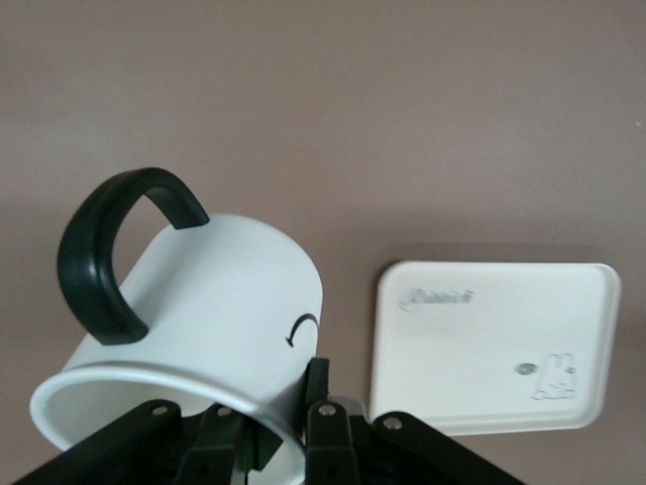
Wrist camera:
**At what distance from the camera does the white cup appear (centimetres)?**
~12.7 cm

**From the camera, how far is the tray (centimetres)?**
~48.4 cm

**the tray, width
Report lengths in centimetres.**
~22.3 cm

